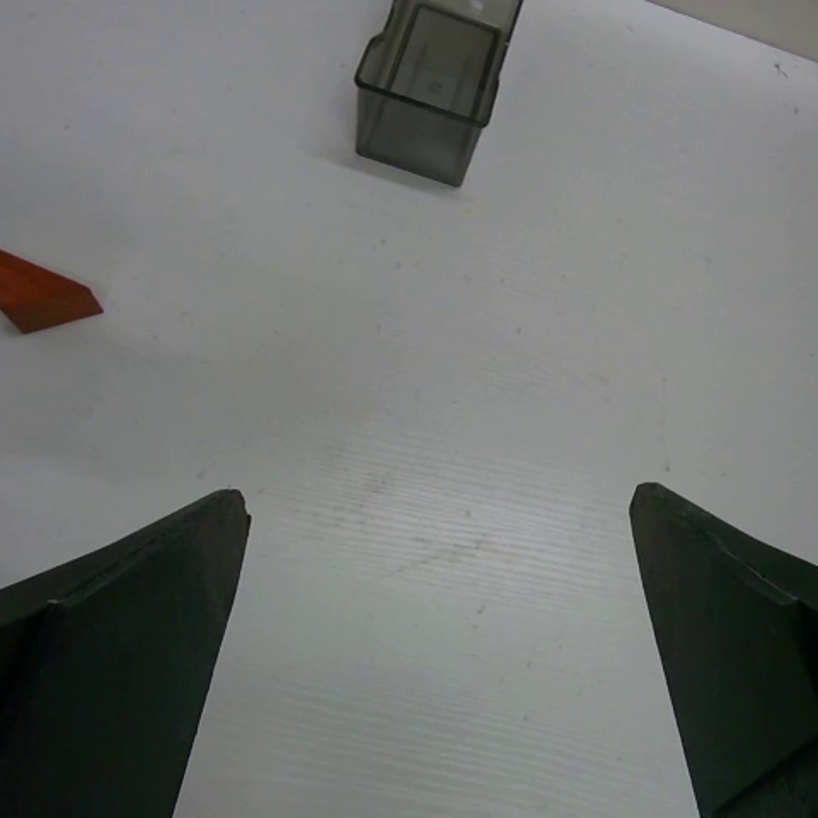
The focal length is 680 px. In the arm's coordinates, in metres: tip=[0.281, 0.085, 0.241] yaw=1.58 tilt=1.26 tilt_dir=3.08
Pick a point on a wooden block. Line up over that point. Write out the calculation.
Wooden block: pixel (40, 299)
Where the gripper would land: (368, 603)
Offset right in the image ≈ -0.174 m
Offset up in the image ≈ 0.142 m
Image right, in the arm's axes = (cos(yaw), sin(yaw)) = (cos(1.58), sin(1.58)) = (-0.009, 1.000)
Image up, in the arm's axes = (-sin(yaw), cos(yaw)) = (-1.000, -0.009)
Move = offset right × image right + offset up × image up = -0.174 × (-0.009, 1.000) + 0.142 × (-1.000, -0.009) = (-0.140, -0.175) m
Target = tip + move = (0.281, 0.085) + (-0.140, -0.175) = (0.141, -0.090) m
Distance to move = √((-0.140)² + (-0.175)²) = 0.224 m
Lined up already (within 0.02 m)? 0.224 ≥ 0.02, so no
